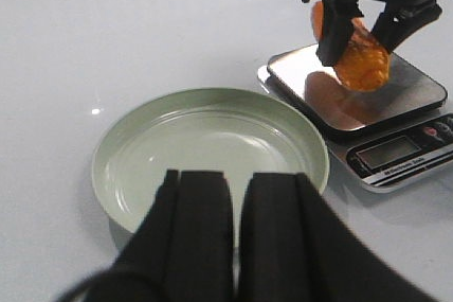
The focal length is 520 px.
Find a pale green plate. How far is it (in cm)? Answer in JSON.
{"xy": [151, 164], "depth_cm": 45.3}
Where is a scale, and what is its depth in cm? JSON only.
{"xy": [417, 85], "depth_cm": 50.5}
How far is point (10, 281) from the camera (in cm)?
37.2
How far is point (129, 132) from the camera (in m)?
0.474
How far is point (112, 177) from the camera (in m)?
0.432
